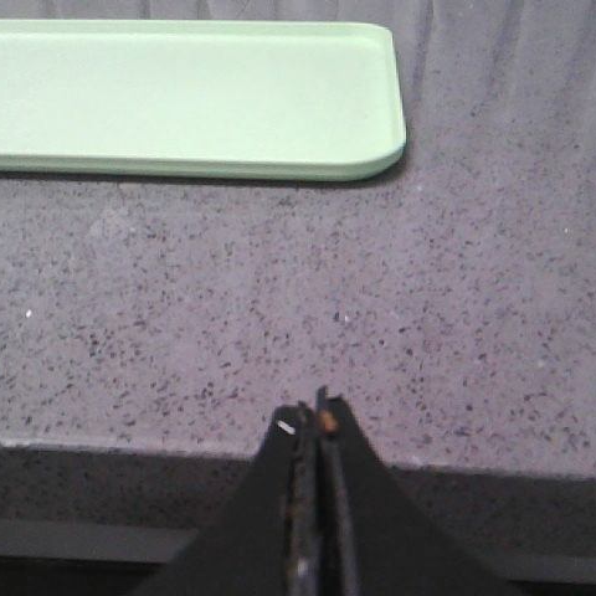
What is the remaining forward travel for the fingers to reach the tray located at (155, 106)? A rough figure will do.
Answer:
29cm ahead.
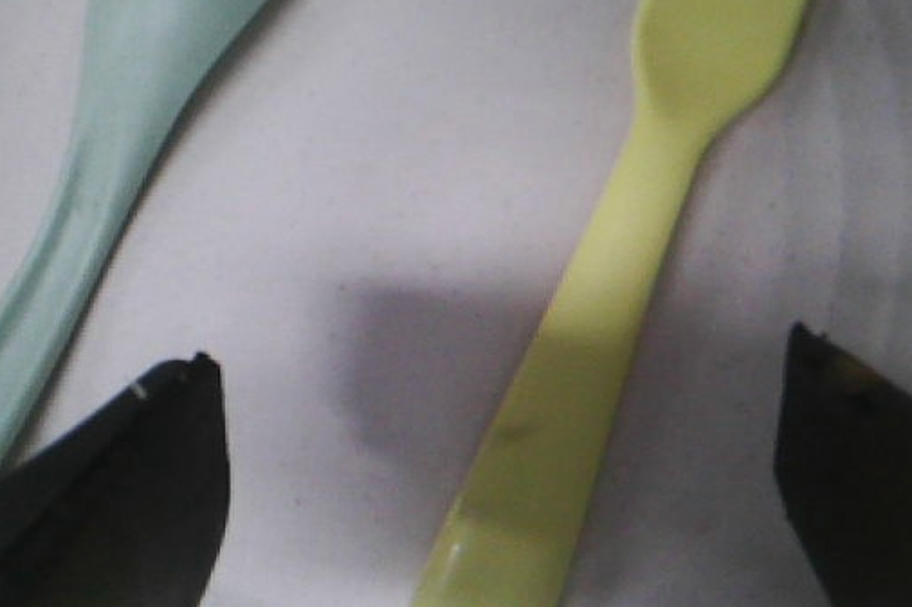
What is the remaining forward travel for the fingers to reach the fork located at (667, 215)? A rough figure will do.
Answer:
4cm ahead.
